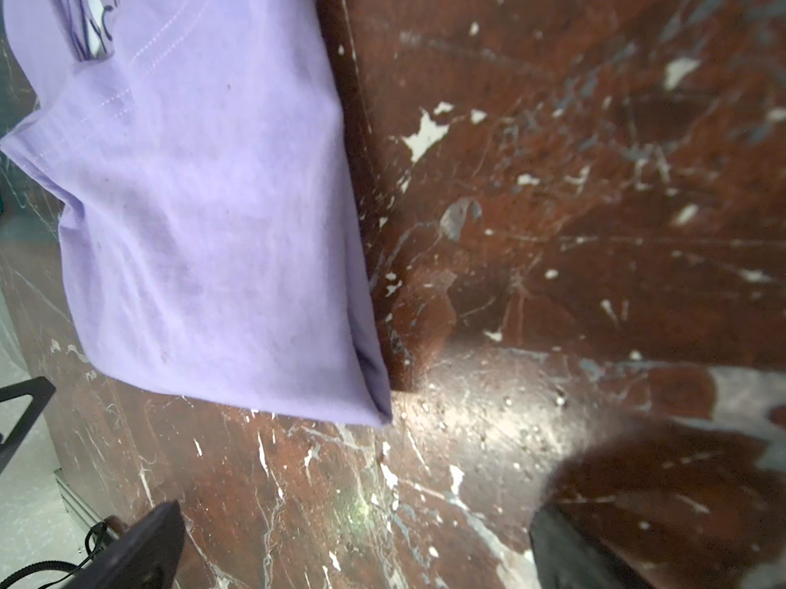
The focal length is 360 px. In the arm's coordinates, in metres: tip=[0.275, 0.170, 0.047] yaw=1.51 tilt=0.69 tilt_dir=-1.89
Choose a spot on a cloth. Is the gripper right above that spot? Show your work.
Cloth: pixel (185, 138)
Where the gripper would land: (418, 443)
Error right in the picture ≈ -0.101 m
Error up in the picture ≈ 0.098 m
Picture right, in the arm's axes = (cos(yaw), sin(yaw)) = (cos(1.51), sin(1.51)) = (0.061, 0.998)
Picture up, in the arm's axes = (-sin(yaw), cos(yaw)) = (-0.998, 0.061)
Move = error right · picture right + error up · picture up = -0.101 · (0.061, 0.998) + 0.098 · (-0.998, 0.061) = (-0.104, -0.095) m
New position = tip + move = (0.275, 0.170) + (-0.104, -0.095) = (0.171, 0.075) m
Length of the move = √((-0.104)² + (-0.095)²) = 0.141 m
Lined up (within 0.02 m)? 0.141 ≥ 0.02, so no
